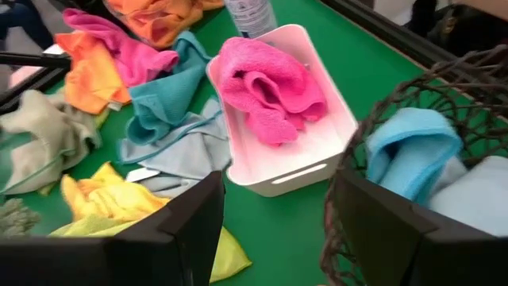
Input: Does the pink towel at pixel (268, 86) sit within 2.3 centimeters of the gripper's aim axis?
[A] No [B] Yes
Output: [B] Yes
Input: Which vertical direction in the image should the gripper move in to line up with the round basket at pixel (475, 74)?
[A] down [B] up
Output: [B] up
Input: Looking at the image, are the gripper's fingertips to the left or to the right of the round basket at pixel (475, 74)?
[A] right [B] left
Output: [B] left
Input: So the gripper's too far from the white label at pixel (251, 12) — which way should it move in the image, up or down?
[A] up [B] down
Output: [A] up
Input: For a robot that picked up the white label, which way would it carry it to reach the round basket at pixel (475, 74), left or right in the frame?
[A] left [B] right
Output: [B] right
